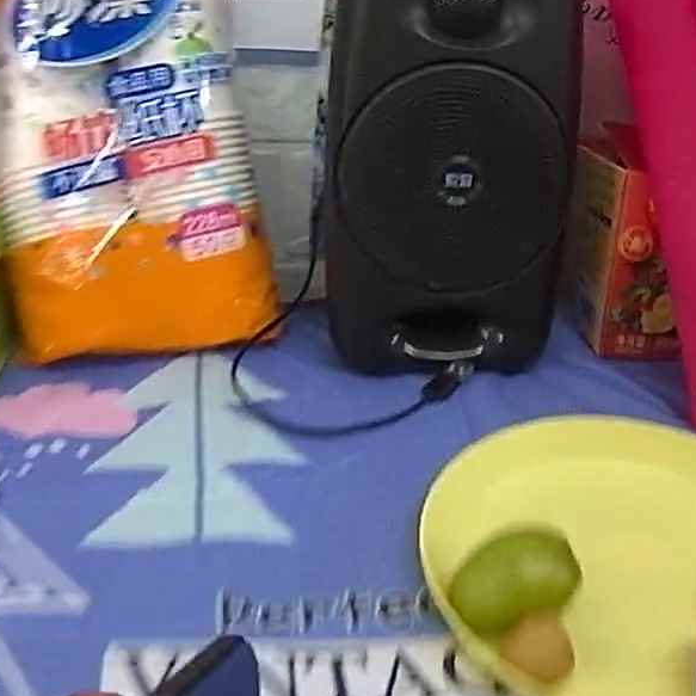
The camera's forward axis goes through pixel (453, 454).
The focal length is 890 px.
Operator: What is the position of the black speaker in mm, measured from the camera along the axes x right, y down, z forward?
Robot: (-10, -158, 418)
